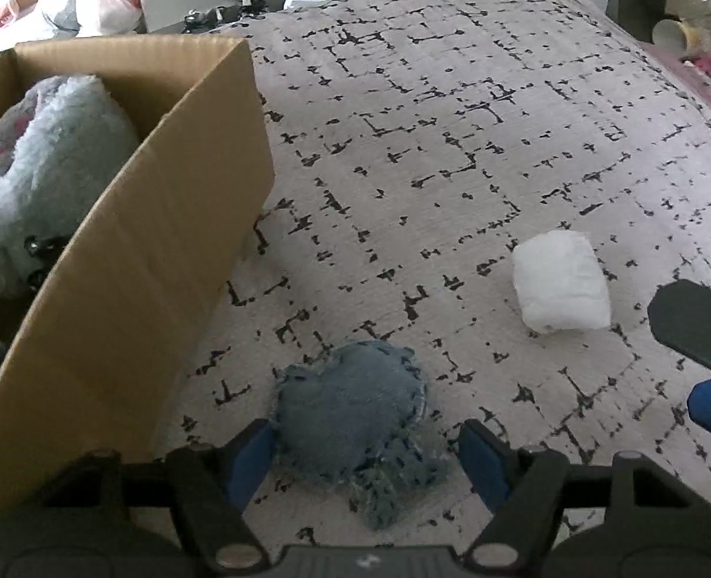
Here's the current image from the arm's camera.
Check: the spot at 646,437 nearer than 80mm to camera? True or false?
false

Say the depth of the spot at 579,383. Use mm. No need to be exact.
approximately 174mm

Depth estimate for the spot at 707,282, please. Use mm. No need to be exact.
approximately 207mm

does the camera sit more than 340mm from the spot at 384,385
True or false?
false

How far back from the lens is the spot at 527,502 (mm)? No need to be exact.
approximately 70mm

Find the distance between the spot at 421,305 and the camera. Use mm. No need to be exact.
approximately 192mm

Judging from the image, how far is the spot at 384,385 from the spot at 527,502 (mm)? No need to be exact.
approximately 93mm

